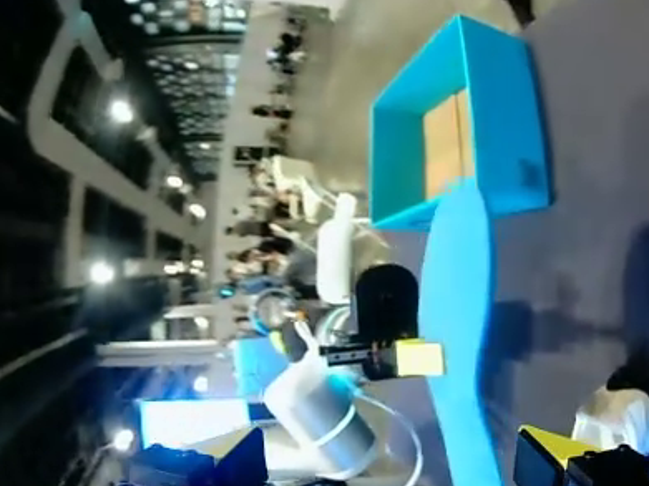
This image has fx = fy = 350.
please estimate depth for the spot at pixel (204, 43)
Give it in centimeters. 606.7
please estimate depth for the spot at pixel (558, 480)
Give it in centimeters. 6.1
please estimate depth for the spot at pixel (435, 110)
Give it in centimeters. 74.0
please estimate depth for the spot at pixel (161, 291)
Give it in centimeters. 662.7
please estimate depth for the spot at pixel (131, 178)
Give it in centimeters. 654.2
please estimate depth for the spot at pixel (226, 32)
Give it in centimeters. 596.1
